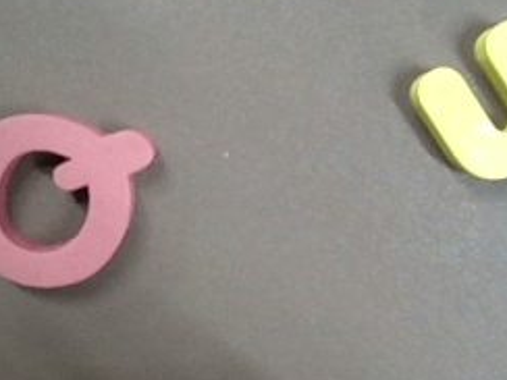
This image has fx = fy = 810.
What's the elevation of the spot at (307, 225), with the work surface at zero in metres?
0.000
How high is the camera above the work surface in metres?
0.154
